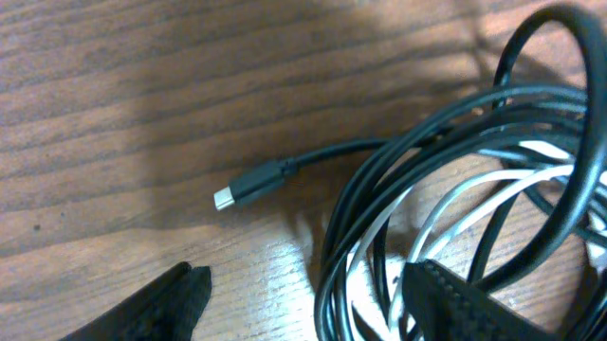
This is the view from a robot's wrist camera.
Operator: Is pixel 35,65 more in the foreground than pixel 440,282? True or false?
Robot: False.
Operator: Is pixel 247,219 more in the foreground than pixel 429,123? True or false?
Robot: False.
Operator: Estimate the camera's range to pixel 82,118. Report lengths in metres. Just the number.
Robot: 0.114
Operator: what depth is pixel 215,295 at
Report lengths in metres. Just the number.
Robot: 0.125
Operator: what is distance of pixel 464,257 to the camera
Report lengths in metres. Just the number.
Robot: 0.127
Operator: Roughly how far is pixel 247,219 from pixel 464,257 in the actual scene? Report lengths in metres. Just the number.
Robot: 0.091
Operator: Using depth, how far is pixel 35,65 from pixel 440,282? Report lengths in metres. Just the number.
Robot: 0.153
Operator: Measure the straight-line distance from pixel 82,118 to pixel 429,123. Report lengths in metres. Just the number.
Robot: 0.125
